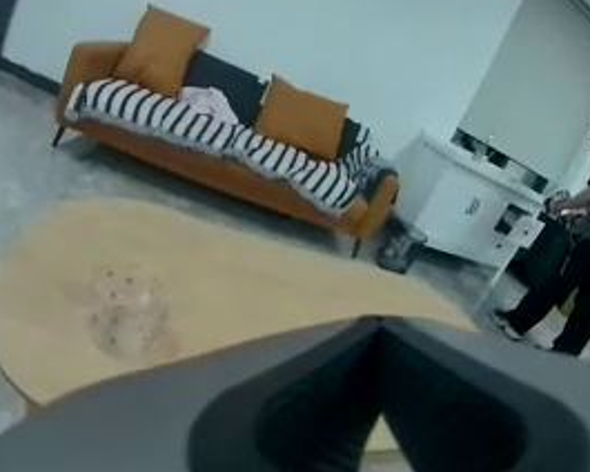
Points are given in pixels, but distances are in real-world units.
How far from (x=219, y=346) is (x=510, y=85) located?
2802 mm

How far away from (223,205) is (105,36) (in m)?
1.279

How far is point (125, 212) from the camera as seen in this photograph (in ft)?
2.251

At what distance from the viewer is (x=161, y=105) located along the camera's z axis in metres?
1.531

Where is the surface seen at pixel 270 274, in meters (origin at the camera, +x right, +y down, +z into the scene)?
(-0.051, 0.081, 0.724)

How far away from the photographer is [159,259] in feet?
2.058

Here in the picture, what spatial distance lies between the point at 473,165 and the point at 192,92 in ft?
5.590

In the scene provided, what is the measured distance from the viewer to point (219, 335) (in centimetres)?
54.2

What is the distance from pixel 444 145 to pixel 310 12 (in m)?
1.193

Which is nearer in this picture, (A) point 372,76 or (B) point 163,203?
(B) point 163,203

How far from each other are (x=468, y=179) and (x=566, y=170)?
1.793 meters

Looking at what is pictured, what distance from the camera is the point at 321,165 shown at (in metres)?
1.824

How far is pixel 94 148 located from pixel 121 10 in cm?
84.2

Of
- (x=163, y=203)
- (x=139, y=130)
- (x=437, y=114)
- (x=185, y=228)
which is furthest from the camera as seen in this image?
(x=437, y=114)

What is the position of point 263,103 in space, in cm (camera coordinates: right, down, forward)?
(-20.0, -74.3, 184.4)

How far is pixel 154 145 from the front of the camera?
1473 millimetres

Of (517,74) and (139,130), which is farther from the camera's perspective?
(517,74)

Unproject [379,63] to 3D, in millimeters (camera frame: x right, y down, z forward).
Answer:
(516, -1109, 1920)

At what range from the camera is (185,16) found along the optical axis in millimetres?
1736

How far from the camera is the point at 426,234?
80.17 inches

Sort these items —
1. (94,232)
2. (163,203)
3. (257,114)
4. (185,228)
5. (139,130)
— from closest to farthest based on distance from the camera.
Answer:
(94,232), (185,228), (139,130), (163,203), (257,114)

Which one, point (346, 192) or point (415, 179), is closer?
point (346, 192)

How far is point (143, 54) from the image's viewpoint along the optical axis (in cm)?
158.6
